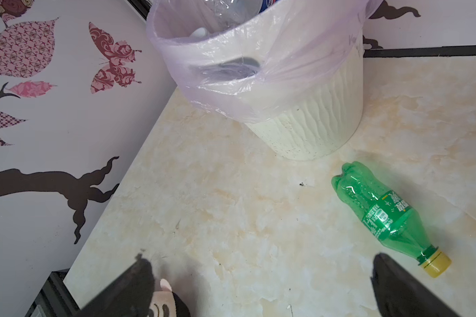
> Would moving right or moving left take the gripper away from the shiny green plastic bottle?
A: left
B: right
A
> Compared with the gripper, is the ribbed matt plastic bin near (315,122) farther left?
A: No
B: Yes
A
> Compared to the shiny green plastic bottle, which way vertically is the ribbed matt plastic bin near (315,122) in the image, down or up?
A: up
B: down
A
